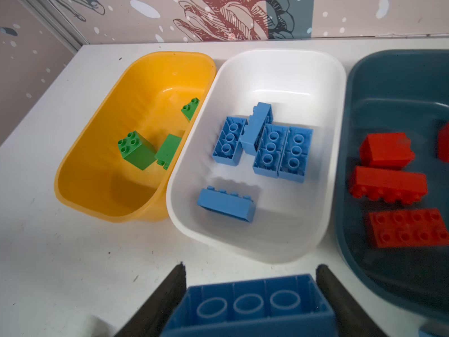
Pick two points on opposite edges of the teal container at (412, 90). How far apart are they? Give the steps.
Actual size ≈ 24.2 cm
Opposite edges: (427, 50), (427, 316)
Size in pixels = 316 − 50 = 266 px
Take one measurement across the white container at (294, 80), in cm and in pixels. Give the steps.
Actual size ≈ 16.3 cm
Opposite edges: (186, 141), (336, 163)
Size in pixels = √((336 − 186)² + (163 − 141)²) = 152 px
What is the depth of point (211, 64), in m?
0.269
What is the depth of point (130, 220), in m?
0.195
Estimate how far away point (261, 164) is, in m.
0.243
